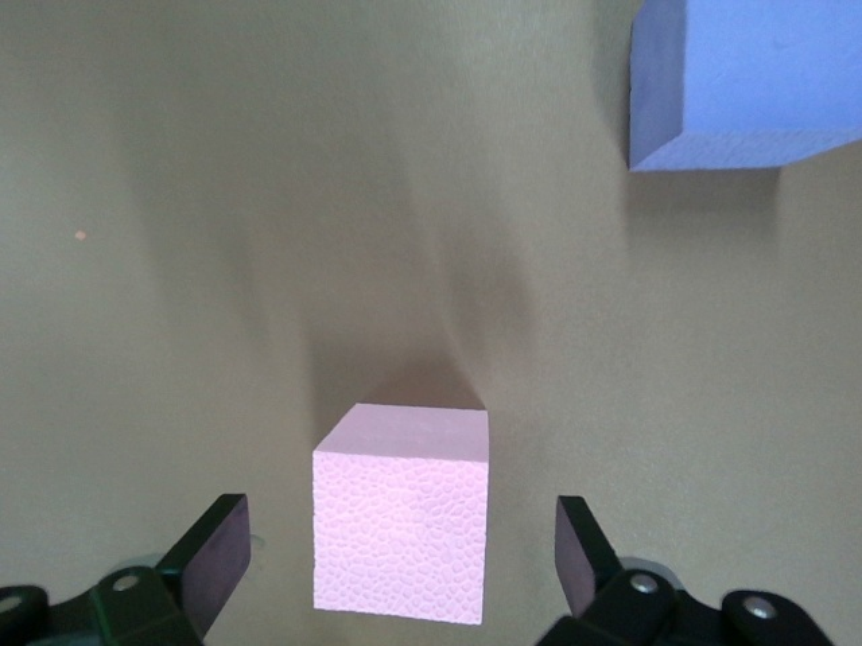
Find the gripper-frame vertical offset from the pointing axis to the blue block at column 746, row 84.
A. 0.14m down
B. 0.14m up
B
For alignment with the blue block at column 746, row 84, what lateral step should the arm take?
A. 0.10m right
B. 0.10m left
A
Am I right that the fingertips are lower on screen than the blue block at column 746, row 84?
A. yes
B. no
A
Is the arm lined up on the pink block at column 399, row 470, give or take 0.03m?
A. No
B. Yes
B
